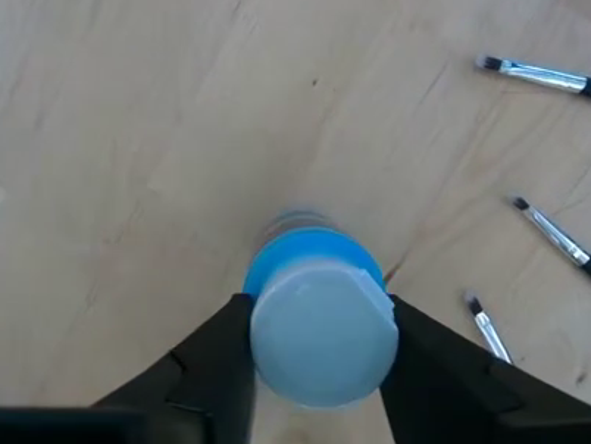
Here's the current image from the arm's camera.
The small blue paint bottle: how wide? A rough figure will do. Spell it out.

One inch

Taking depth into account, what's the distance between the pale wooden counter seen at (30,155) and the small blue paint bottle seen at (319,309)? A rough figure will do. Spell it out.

Six inches

